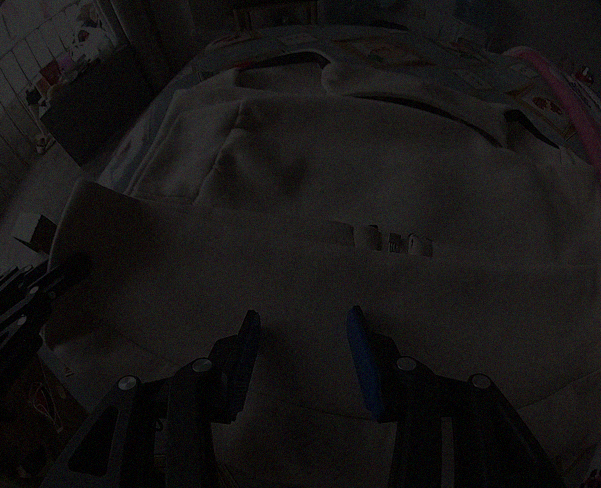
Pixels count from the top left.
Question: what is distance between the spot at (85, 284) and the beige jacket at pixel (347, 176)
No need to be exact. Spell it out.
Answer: twenty-one centimetres

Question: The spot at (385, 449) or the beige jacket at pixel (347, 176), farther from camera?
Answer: the beige jacket at pixel (347, 176)

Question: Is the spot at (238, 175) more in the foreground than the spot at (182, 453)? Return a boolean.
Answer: false

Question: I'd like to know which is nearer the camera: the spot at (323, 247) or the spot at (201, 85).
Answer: the spot at (323, 247)

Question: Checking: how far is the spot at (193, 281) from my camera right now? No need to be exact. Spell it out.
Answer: fourteen centimetres

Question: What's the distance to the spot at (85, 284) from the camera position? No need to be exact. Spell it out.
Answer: fourteen centimetres

